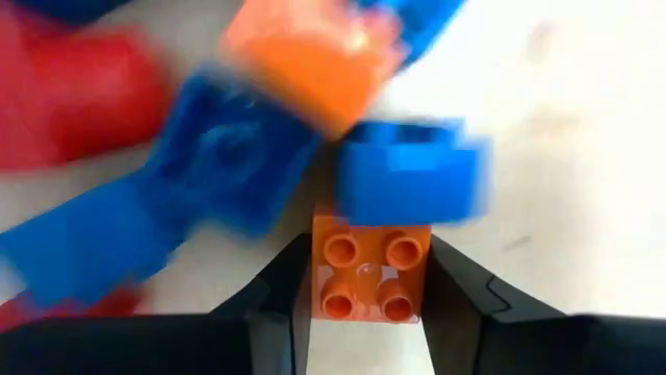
* **the point at (x=372, y=304) distance to camera:** 90 millimetres
* **the point at (x=409, y=48) z-depth:** 85 millimetres
* **camera depth of the point at (x=425, y=155):** 76 millimetres
* **which farther the point at (x=179, y=307) vs the point at (x=452, y=358):** the point at (x=179, y=307)
* **Euclidean distance the point at (x=452, y=358) to the point at (x=409, y=48):** 73 millimetres
* **the point at (x=416, y=341) depth (from camera):** 127 millimetres
* **lens-to-point at (x=512, y=82) distance:** 108 millimetres
